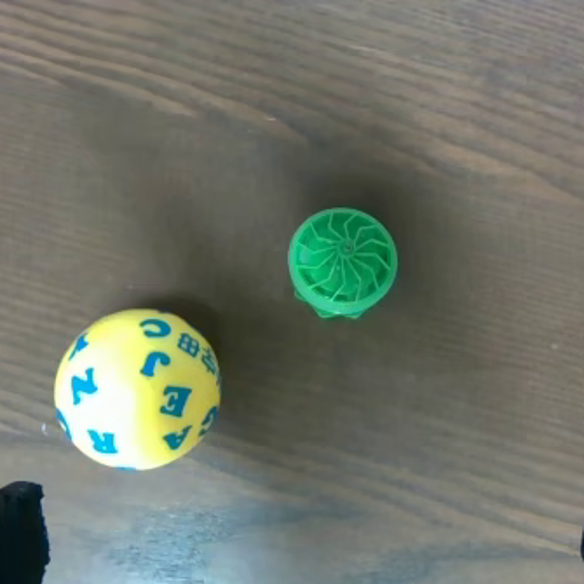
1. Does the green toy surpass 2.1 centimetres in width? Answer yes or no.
yes
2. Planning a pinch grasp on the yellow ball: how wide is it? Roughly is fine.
6 centimetres
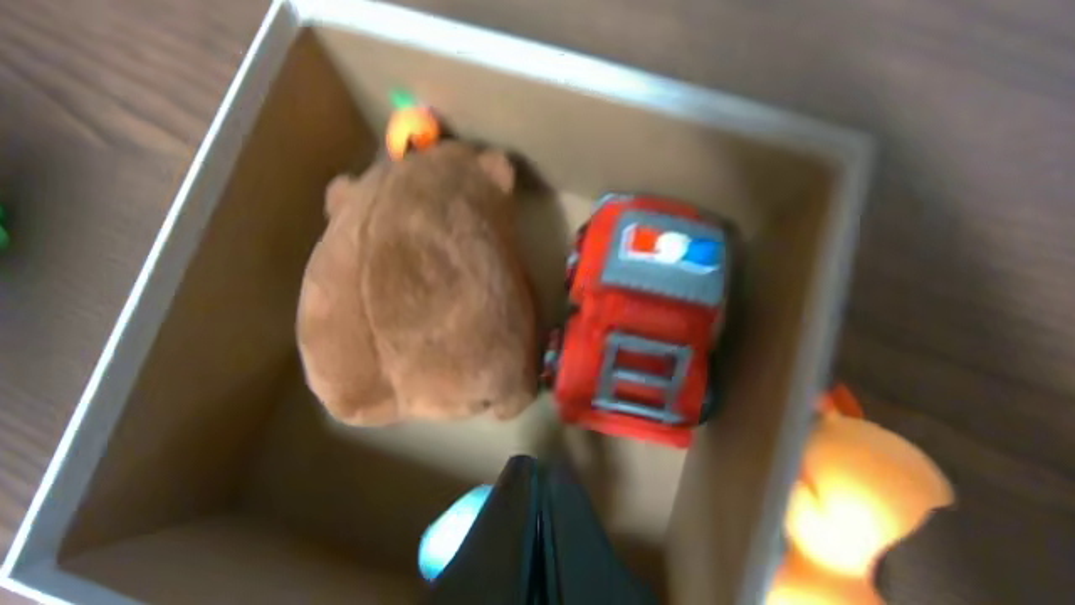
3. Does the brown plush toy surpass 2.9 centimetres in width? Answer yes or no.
yes
